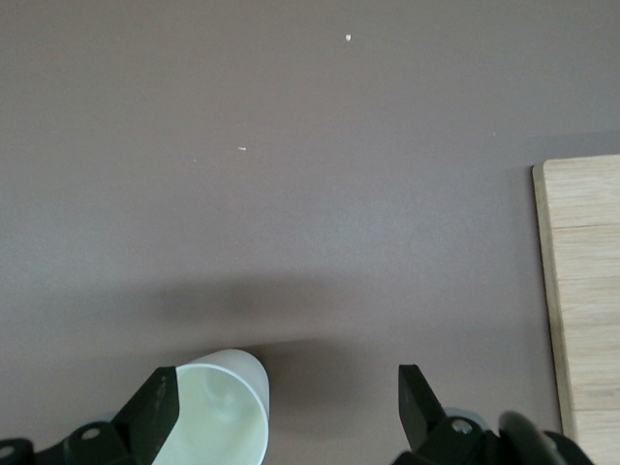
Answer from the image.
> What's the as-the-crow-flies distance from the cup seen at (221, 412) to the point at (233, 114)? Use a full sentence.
The segment joining the cup seen at (221, 412) and the point at (233, 114) has a length of 23.2 cm.
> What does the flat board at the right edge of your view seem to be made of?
It seems to be made of light-coloured wood.
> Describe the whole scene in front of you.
I'm looking at a plain grey-brown surface with a couple of tiny white specks on it. A white cup is at the bottom, beside one of my black gripper fingers, and the other finger is to its right. A pale wooden board comes into view at the right edge.
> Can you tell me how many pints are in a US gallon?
There are eight US pints in a US gallon.
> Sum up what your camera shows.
The picture shows a white cup near two black gripper fingers on a mostly bare grey-brown surface, with part of a light wooden board at the right.
